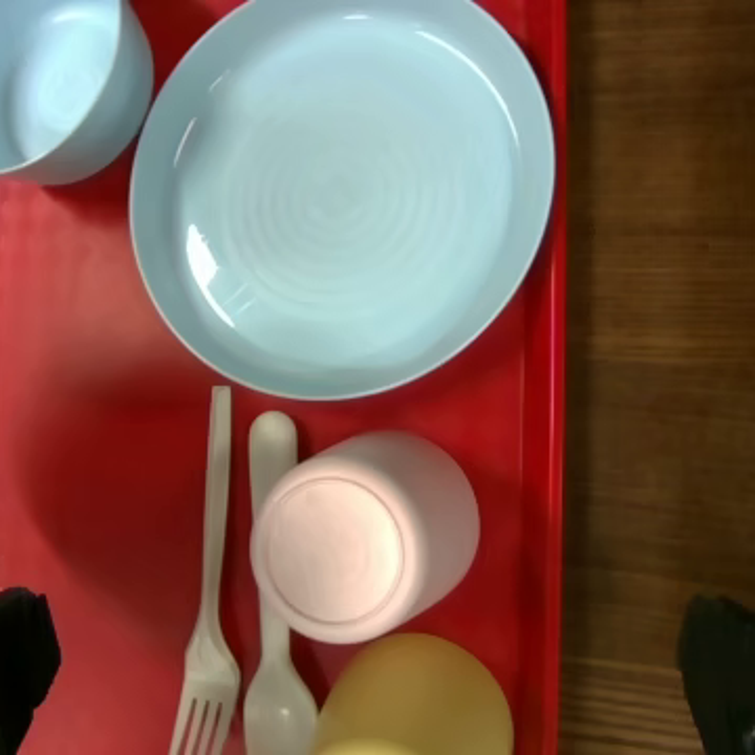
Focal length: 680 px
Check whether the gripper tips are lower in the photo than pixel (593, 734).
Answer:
Nope.
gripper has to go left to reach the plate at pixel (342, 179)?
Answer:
yep
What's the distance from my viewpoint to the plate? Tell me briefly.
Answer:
Maybe 30.4 centimetres.
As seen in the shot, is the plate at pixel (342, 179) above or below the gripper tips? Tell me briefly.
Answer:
In the shot, the plate at pixel (342, 179) is above the gripper tips.
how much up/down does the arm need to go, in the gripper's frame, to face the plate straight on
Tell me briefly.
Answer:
Approximately 2.5 centimetres up.
